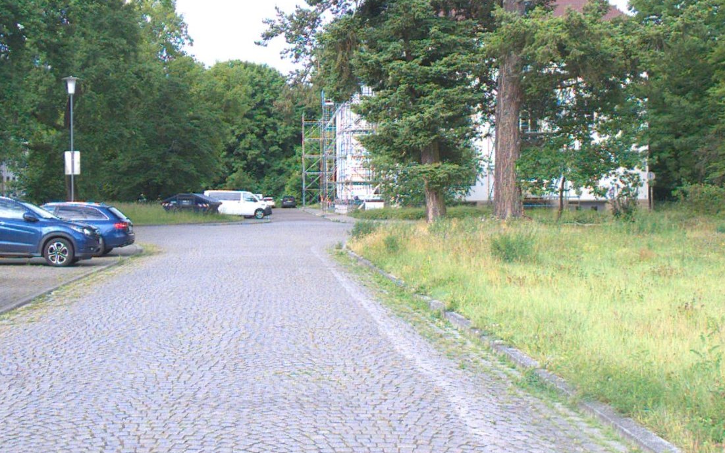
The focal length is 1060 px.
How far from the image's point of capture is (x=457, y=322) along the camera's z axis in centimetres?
1328

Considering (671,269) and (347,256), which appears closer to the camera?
(671,269)

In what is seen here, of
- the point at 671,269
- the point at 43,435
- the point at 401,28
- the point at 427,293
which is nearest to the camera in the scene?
the point at 43,435

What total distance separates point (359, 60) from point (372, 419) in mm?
29946

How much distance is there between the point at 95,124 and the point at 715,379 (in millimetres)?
74016

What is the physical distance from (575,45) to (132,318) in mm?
20651

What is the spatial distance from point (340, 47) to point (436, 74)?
3.45m

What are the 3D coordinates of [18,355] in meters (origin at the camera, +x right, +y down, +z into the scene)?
(-3.34, 1.20, 10.14)

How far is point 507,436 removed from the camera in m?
6.82

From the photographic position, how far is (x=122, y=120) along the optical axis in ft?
257

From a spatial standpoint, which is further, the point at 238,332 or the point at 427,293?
the point at 427,293

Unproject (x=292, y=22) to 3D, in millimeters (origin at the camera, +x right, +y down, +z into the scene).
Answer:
(-2705, -7538, 41036)

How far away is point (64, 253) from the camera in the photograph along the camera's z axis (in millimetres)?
24433

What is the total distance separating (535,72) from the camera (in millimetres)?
34233

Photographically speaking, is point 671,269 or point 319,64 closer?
point 671,269

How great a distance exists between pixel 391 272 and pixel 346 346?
32.8ft

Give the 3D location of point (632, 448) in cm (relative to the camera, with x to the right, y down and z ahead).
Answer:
(163, 128, 662)

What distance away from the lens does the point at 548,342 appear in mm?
10072

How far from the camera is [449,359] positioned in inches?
395

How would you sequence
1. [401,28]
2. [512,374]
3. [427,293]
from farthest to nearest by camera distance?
[401,28], [427,293], [512,374]

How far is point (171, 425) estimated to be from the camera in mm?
6902

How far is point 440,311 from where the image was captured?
1429cm

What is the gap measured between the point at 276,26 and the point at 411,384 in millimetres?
34137
